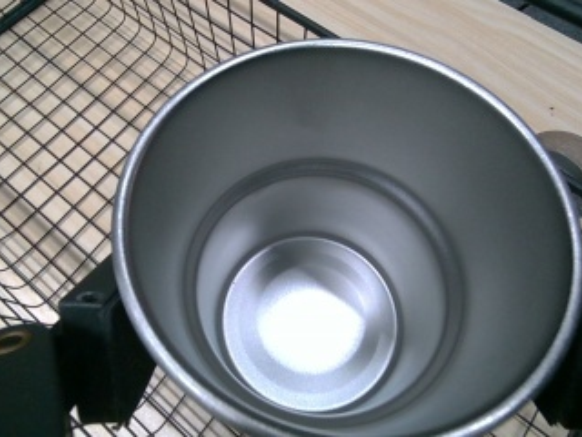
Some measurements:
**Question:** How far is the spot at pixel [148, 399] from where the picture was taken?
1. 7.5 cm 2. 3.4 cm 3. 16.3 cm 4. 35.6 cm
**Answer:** 3

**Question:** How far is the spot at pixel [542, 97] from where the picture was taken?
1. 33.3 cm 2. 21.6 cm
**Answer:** 2

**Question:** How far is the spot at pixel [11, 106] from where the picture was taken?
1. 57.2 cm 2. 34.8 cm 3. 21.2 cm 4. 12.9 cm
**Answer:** 3

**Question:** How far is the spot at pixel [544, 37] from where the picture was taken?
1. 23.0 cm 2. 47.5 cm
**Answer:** 1

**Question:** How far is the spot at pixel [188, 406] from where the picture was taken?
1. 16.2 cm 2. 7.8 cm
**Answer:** 1

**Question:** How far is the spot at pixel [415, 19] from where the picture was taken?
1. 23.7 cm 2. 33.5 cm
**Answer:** 1

